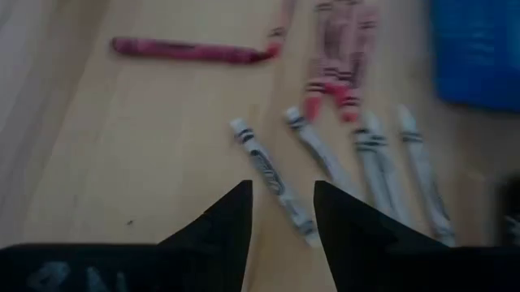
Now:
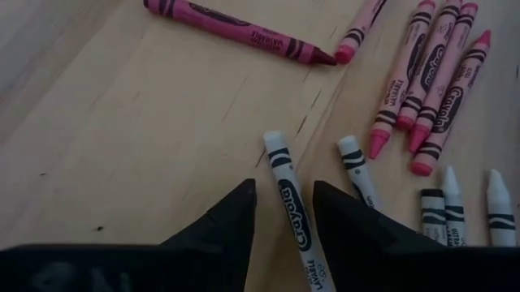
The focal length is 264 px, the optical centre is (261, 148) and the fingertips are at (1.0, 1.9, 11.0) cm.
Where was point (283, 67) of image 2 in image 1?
[229, 71]
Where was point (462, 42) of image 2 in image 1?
[357, 18]
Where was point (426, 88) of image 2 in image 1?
[340, 58]
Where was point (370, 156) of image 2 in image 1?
[309, 117]
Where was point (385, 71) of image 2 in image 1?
[306, 54]
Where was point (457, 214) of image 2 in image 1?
[381, 141]
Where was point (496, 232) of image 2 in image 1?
[407, 144]
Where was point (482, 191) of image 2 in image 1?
[394, 121]
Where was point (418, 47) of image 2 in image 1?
[327, 30]
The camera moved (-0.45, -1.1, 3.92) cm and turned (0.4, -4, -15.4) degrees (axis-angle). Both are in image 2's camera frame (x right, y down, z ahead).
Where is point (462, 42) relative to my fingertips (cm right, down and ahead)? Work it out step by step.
In image 1: (357, 18)
Lens distortion: small
Without the rotation = (357, 18) rotated by (-0.4, 4, 15.4) degrees = (410, 50)
Parallax in x = 410 − 462 = -52 px
Pixels from centre = 410 − 261 = 149 px
Depth = (focal length × move right − pixels from centre × move ahead) / parallax = (264 × (-0.45) − 149 × 3.92) / (-52) = (-118.8 − 584.08) / (-52) = -702.88 / (-52) = 13.5 cm
Right of the camera = (x − centre x) × depth / focal length = (462 − 261) × 13.5 / 264 = 10.3 cm
Down from the camera = (y − centre y) × depth / focal length = (42 − 148) × 13.5 / 264 = -5.4 cm
From the fingertips = (right, down, depth) − fingertips = (10.3, -5.4, 13.5) − (1.0, 1.9, 11.0) = (9.3, -7.3, 2.5) cm
Between the fingers? no
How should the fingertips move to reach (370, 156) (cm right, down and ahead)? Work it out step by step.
In image 1: (309, 117)
Lens distortion: small
Without the rotation = (309, 117) rotated by (-0.4, 4, 15.4) degrees = (334, 135)
Parallax in x = 334 − 370 = -36 px
Pixels from centre = 334 − 261 = 73 px
Depth = (focal length × move right − pixels from centre × move ahead) / parallax = (264 × (-0.45) − 73 × 3.92) / (-36) = (-118.8 − 286.16) / (-36) = -404.96 / (-36) = 11.2 cm
Right of the camera = (x − centre x) × depth / focal length = (370 − 261) × 11.2 / 264 = 4.6 cm
Down from the camera = (y − centre y) × depth / focal length = (156 − 148) × 11.2 / 264 = 0.3 cm
From the fingertips = (right, down, depth) − fingertips = (4.6, 0.3, 11.2) − (1.0, 1.9, 11.0) = (3.6, -1.6, 0.2) cm
Between the fingers? maybe
